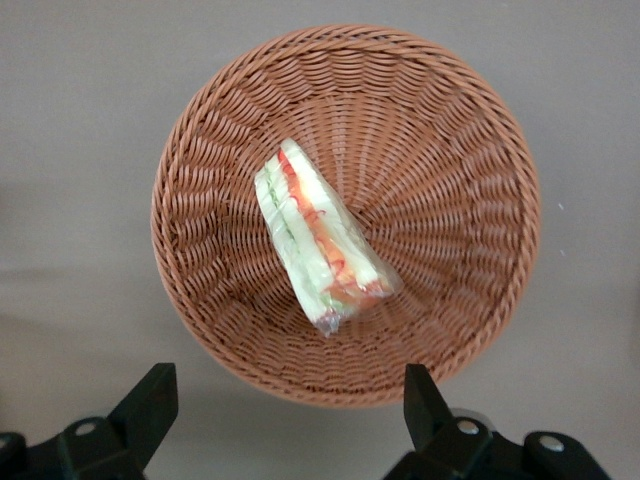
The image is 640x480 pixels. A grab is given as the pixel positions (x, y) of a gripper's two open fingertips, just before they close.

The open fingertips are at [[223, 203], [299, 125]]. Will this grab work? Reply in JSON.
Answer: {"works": false, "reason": "slips"}

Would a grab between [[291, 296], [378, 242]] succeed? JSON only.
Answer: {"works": true}

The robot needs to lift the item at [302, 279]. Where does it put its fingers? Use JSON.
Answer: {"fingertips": [[284, 292], [366, 223]]}

